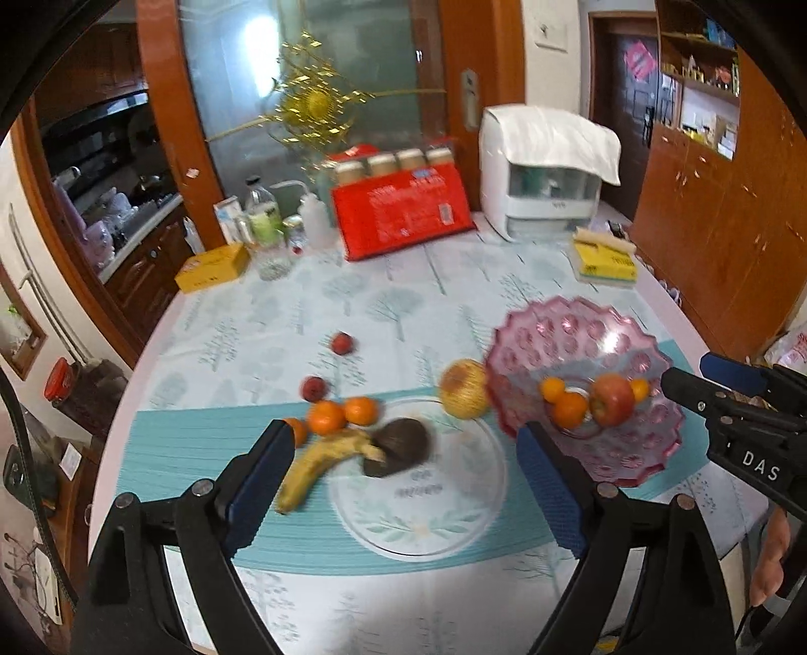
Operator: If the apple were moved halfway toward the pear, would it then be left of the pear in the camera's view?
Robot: no
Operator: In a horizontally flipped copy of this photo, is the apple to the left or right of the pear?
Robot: left
